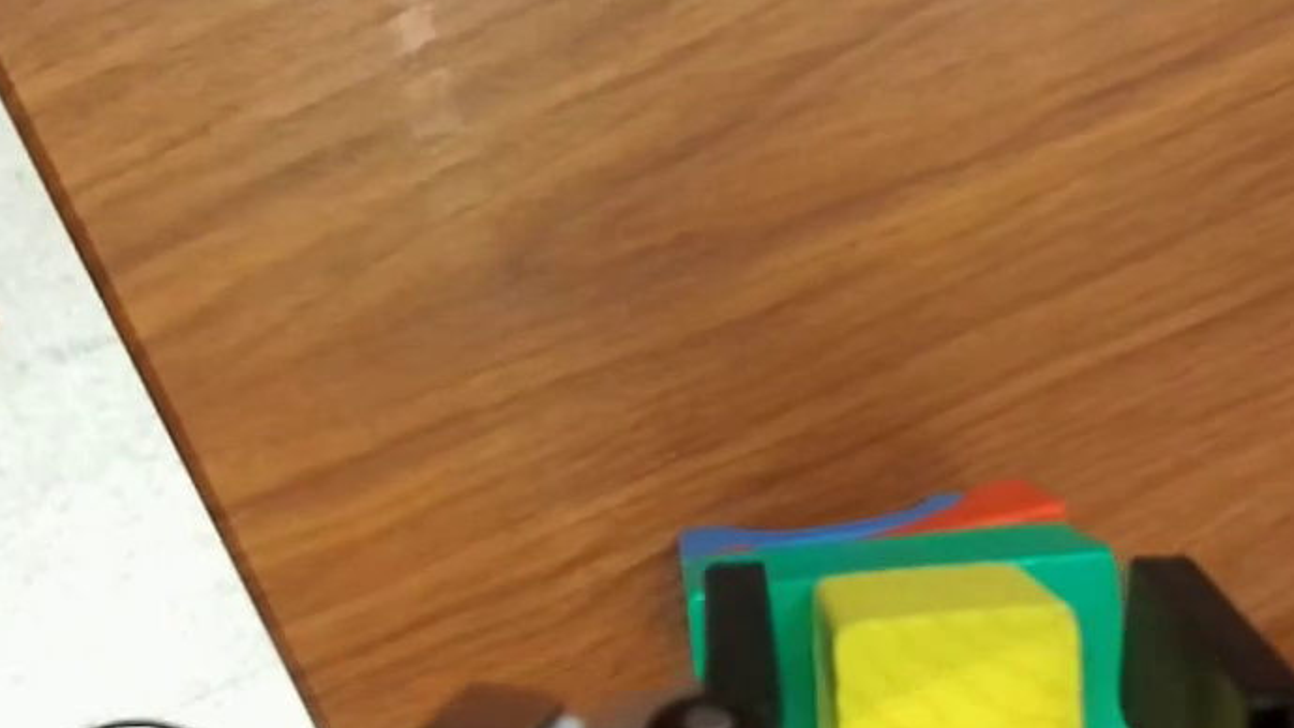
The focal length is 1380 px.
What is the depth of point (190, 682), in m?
1.029
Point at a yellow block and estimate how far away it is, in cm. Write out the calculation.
Pixel: (947, 638)
Edge pixels: (822, 717), (1080, 704)
Apparent size = sqrt((1080 - 822)**2 + (717 - 704)**2) = 258 px
Actual size ~ 3.0 cm
Distance = focal length * actual size / apparent size = 1380 * 3.0 / 258 = 16.0 cm
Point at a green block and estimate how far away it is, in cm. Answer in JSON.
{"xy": [1047, 548], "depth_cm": 19.3}
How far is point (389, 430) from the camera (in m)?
0.274
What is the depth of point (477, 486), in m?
0.276
